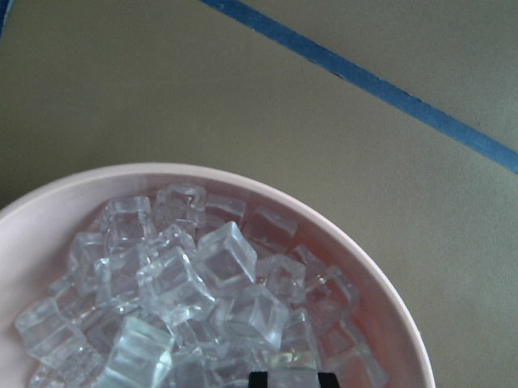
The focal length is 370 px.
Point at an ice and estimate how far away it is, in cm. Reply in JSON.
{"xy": [225, 260], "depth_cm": 16.4}
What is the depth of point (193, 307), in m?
0.161
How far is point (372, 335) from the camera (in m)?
0.174
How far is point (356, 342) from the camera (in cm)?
18.1
